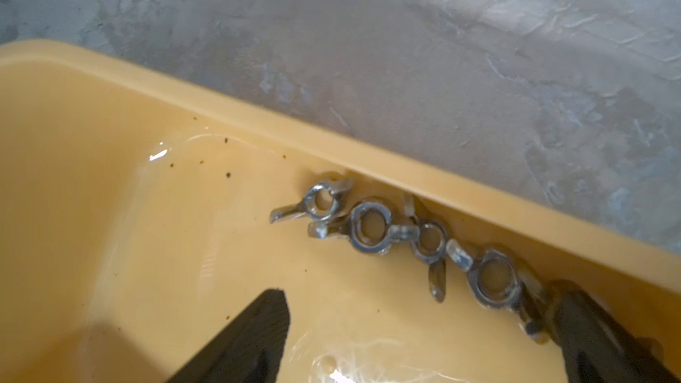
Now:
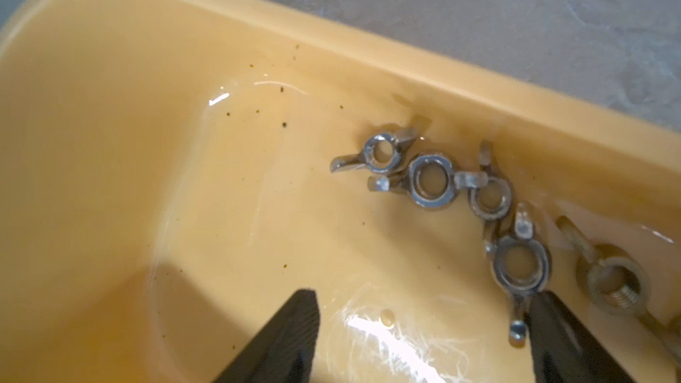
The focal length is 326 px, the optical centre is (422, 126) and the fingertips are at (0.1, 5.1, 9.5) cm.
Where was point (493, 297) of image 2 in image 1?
[430, 336]
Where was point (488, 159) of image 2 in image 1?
[413, 211]
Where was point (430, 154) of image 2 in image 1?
[370, 202]
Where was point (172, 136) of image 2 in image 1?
[110, 193]
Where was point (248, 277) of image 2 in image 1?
[190, 330]
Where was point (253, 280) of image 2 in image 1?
[195, 333]
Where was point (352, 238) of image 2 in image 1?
[294, 285]
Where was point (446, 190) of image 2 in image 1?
[385, 236]
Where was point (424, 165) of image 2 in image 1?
[365, 212]
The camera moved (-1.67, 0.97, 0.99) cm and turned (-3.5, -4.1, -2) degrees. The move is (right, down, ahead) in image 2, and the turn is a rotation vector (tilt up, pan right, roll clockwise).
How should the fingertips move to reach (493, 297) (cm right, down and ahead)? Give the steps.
Same point in image 1: (430, 336)
Lens distortion: small
With the camera's turn undone = (430, 336) rotated by (3.5, 4.1, 2) degrees = (446, 310)
Parallax in x = 446 - 493 = -47 px
Pixels from centre = 446 - 422 = 24 px
Depth = (focal length * move right - pixels from centre * move ahead) / parallax = (326 * (-1.67) - 24 * 0.99) / (-47) = (-544.42 - 23.76) / (-47) = -568.18 / (-47) = 12.1 cm
Right of the camera: about 2.6 cm
Down from the camera: about 5.9 cm
Offset = (right, down, depth) - fingertips = (2.6, 5.9, 12.1) - (0.1, 5.1, 9.5) = (2.5, 0.8, 2.6) cm
Between the fingers? no
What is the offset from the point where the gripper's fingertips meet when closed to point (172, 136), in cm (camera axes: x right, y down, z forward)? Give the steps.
Same point in image 1: (110, 193)
Lens distortion: small, but non-square pixels can throw off triangulation
Estimated depth: about 14.6 cm
Right of the camera = (x - centre x) * depth / focal length = (172 - 422) * 14.6 / 326 = -11.2 cm
Down from the camera = (y - centre y) * depth / focal length = (136 - 126) * 14.6 / 326 = 0.4 cm
Offset = (right, down, depth) - fingertips = (-11.2, 0.4, 14.6) - (0.1, 5.1, 9.5) = (-11.3, -4.7, 5.1) cm
Between the fingers? no
